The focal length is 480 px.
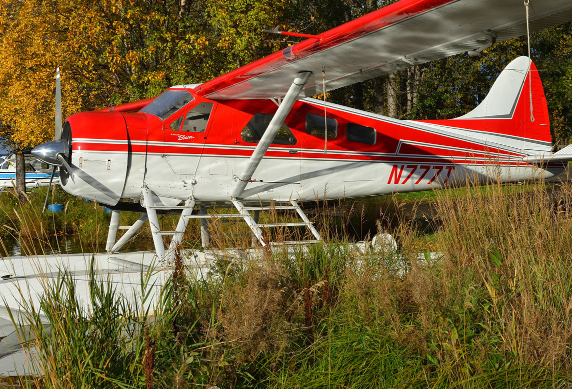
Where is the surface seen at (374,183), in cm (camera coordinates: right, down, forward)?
(138, -18, 733)

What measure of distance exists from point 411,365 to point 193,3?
11.9 metres

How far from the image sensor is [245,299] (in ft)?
10.6

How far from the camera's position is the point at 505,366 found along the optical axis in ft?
8.95

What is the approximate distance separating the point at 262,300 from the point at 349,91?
17811mm

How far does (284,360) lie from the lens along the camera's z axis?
10.3 ft

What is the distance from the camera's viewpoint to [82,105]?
13270 mm

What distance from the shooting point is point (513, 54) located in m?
18.1

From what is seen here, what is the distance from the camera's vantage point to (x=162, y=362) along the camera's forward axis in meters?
2.95

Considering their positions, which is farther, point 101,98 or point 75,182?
point 101,98

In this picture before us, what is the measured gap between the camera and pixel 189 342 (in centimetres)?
323

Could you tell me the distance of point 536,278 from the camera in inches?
128

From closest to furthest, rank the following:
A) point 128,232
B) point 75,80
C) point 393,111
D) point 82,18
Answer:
point 128,232 < point 82,18 < point 75,80 < point 393,111

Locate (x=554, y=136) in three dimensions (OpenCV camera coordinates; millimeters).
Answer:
(16899, -3644, 29171)

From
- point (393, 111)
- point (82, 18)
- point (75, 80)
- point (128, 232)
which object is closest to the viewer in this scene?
point (128, 232)

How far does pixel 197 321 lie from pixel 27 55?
1132 cm

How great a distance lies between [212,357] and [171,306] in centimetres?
55

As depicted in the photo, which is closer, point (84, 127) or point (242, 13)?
point (84, 127)

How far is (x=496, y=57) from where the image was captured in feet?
60.4

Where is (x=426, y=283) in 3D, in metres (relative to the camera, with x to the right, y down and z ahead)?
(0.96, 0.61, 3.25)

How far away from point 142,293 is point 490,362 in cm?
207

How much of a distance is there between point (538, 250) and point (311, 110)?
4.10 m

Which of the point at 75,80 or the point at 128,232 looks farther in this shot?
the point at 75,80
